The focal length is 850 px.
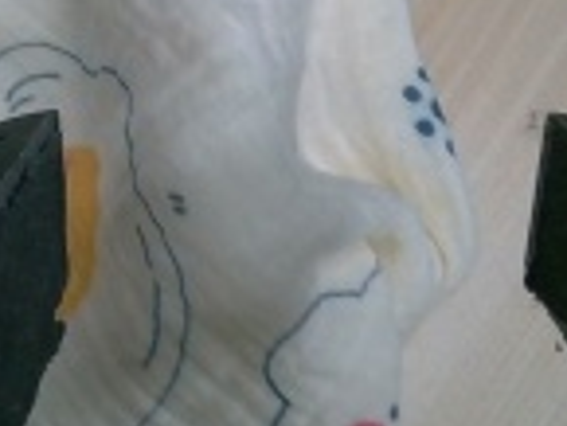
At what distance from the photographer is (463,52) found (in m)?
0.206

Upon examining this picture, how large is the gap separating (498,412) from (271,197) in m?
0.099

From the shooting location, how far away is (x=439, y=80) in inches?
7.98

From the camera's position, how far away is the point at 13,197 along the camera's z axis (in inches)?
3.22

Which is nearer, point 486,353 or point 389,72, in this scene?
point 389,72

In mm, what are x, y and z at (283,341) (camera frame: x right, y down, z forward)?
(0, 19, 131)

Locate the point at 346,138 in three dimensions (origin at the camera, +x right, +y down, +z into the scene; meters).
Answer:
(0.011, -0.014, 0.154)

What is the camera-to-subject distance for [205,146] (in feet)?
0.407

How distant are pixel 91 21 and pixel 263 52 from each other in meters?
0.036

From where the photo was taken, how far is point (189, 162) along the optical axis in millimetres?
124

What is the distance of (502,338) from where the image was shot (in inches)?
7.91

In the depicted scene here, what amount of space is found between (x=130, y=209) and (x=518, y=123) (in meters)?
0.114

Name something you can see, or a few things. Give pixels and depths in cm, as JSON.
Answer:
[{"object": "crumpled white cloth", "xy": [181, 25], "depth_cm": 12.6}]

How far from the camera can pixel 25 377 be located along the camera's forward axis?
85 millimetres

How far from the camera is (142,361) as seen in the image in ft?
0.449

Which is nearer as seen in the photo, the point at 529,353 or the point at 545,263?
the point at 545,263

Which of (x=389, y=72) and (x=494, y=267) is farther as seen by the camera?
(x=494, y=267)

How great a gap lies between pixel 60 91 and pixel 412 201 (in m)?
0.069
